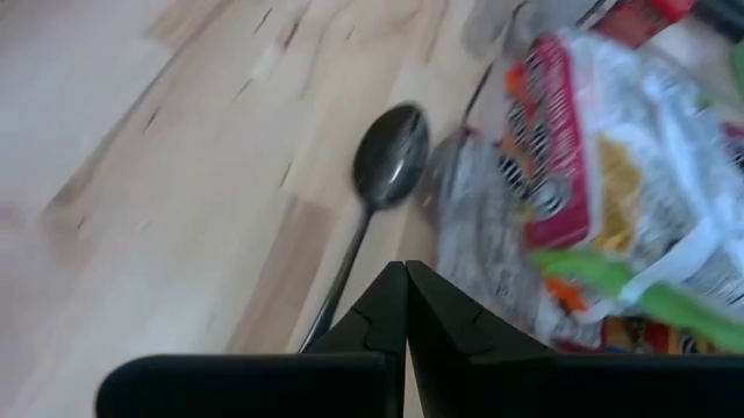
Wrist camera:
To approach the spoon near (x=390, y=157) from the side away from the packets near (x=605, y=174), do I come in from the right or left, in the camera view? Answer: Left.
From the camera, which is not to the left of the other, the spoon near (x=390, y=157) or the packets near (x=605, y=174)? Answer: The packets.
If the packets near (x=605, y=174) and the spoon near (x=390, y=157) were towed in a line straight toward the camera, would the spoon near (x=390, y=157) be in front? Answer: No.
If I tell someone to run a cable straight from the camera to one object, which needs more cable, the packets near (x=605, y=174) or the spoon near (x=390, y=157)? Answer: The spoon.
